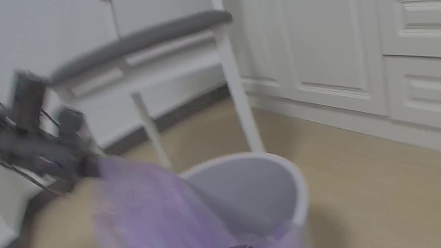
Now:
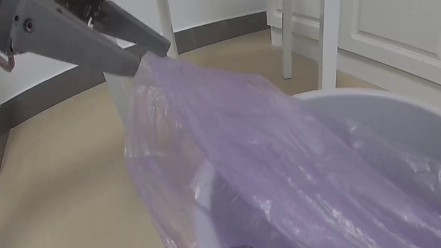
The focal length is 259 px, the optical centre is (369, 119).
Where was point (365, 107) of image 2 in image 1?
[242, 167]
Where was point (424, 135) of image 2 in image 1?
[282, 180]
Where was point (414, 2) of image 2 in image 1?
[331, 48]
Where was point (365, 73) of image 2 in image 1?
[317, 117]
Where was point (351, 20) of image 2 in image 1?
[293, 74]
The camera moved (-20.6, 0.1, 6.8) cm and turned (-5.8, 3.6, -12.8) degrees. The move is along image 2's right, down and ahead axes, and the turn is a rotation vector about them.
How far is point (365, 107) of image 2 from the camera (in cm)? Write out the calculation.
Match in image 1: (242, 167)
Lens distortion: too large to triangulate
Depth: about 27.1 cm
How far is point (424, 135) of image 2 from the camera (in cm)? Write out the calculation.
Match in image 1: (282, 180)
Lens distortion: small
Corrected for the turn = (282, 180) rotated by (5.8, -3.6, 12.8) degrees = (256, 132)
Parallax in x = 256 - 424 = -168 px
Pixels from centre = 256 - 369 = -113 px
Depth = (focal length * move right - pixels from centre * move ahead) / parallax = (259 * (-20.6) - (-113) * 6.8) / (-168) = (-5335.4 - (-768.4)) / (-168) = -4567 / (-168) = 27.2 cm
